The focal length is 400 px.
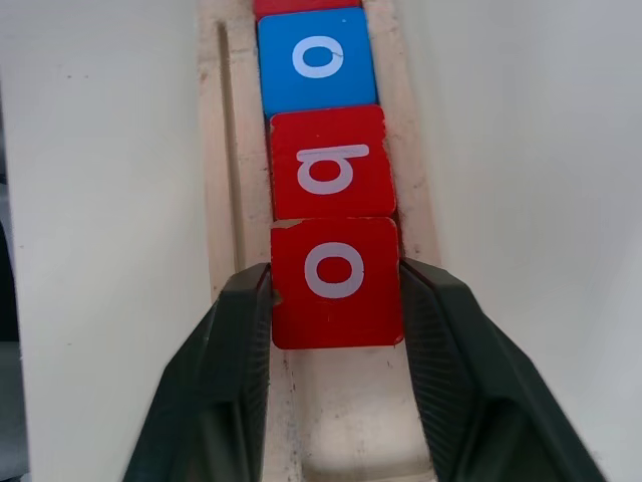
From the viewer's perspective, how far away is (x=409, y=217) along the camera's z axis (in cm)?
11.0

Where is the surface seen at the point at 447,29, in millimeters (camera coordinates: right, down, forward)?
(42, -67, 125)

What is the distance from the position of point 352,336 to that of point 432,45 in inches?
3.70

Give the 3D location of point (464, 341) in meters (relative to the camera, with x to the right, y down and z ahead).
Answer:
(0.024, 0.016, 0.064)

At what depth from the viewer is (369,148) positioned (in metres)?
0.11

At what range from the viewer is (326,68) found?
114 mm

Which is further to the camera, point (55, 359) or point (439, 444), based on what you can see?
point (55, 359)

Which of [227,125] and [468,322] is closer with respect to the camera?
[468,322]

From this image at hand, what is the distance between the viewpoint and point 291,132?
107mm

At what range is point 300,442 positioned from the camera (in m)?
0.10

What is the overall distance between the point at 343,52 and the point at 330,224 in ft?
0.18

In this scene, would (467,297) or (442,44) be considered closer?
(467,297)

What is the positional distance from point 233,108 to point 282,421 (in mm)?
88

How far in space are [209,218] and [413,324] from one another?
6.2 centimetres

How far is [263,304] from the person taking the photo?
8.2 centimetres

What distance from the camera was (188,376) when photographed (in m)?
0.06

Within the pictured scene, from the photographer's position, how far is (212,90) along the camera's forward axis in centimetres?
11.8

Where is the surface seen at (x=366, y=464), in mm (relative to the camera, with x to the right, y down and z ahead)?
(13, 56, 100)

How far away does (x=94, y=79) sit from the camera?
134 mm

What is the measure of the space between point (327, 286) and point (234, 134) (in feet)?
0.18
